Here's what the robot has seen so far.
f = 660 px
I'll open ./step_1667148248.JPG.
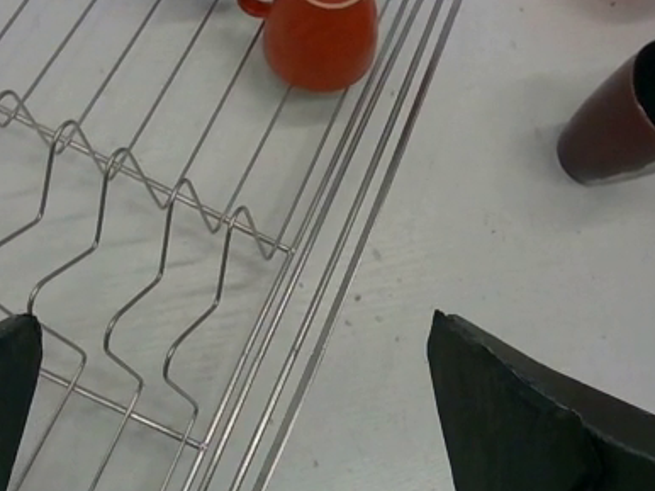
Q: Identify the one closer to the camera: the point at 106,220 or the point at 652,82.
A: The point at 106,220
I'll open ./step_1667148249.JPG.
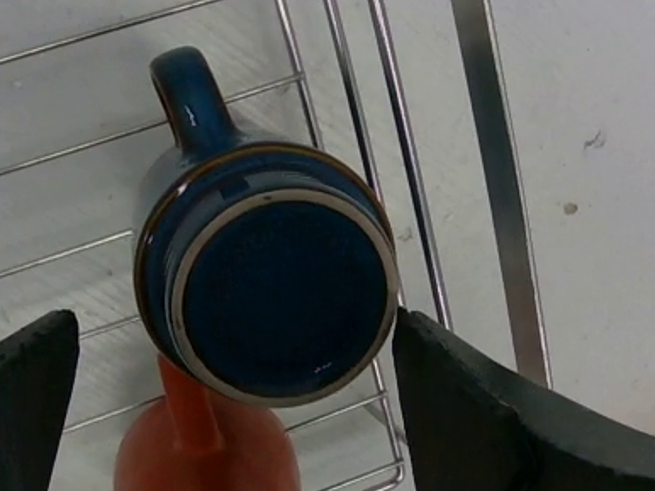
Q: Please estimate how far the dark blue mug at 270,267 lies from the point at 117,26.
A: 4.8 in
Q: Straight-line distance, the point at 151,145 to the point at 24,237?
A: 2.2 in
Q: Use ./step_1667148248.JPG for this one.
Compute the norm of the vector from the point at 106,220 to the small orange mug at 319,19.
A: 6.0 in
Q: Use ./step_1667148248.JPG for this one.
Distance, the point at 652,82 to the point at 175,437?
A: 13.2 in
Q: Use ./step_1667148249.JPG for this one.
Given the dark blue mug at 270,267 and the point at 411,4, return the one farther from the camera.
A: The point at 411,4
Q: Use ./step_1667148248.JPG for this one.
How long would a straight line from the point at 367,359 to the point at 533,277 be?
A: 4.7 in
